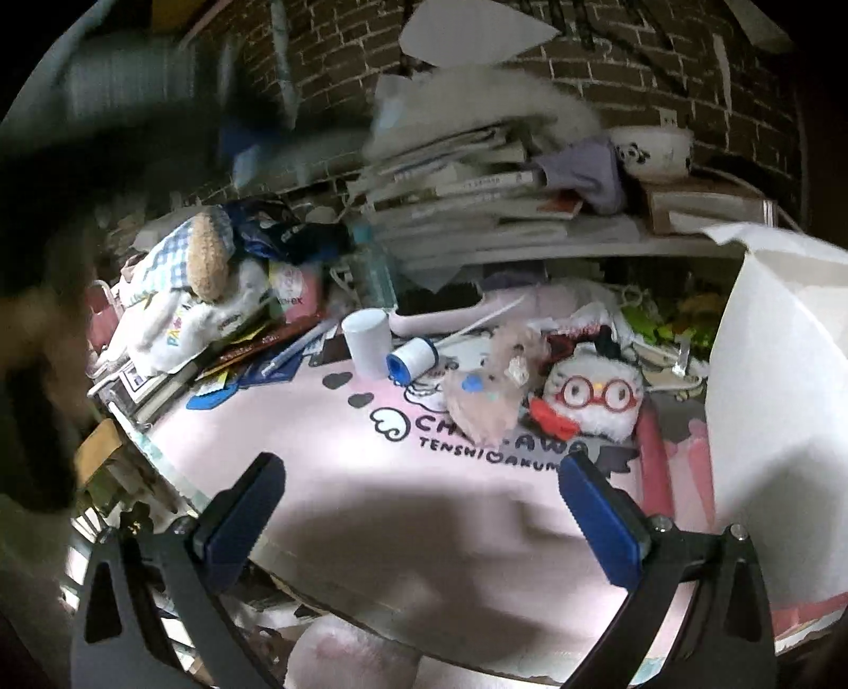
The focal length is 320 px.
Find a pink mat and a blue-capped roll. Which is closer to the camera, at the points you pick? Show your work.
Pink mat: at (318, 451), depth ≈ 22.6 cm
Blue-capped roll: at (414, 361), depth ≈ 26.3 cm
Depths: 22.6 < 26.3
Closer to the camera: pink mat
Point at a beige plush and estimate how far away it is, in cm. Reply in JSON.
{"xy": [488, 392], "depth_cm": 19.5}
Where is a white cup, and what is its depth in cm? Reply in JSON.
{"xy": [366, 339], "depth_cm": 26.5}
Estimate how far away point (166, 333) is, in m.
0.27
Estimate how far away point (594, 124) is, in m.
0.32
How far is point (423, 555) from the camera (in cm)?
15.1
